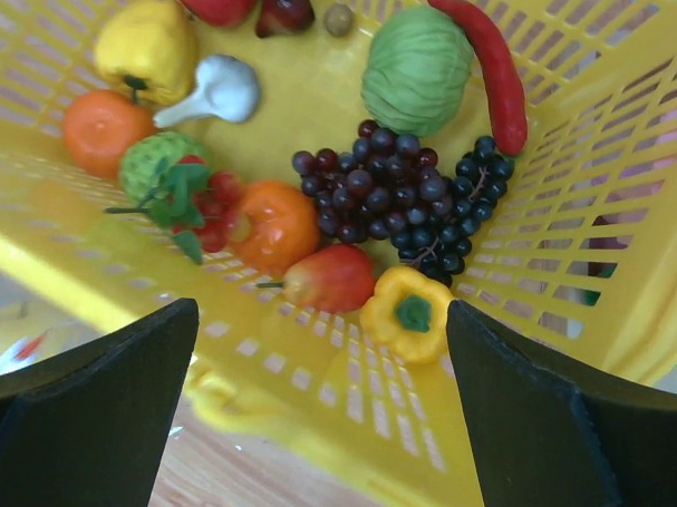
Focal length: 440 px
Input: What distance is there between the basket near (610, 203) and the spot at (574, 387)? (in centimeters)
Output: 19.4cm
Input: What's the depth of the red chilli near (497, 80) in this frame? (in centimeters)
Output: 34.4cm
Input: Distance from the red chilli near (497, 80) to the dark grapes near (376, 185)? (in centimeters)
Output: 12.8cm
Input: Is it the basket near (610, 203) or the spot at (179, 207) that's closer to the camera?
Output: The basket near (610, 203)
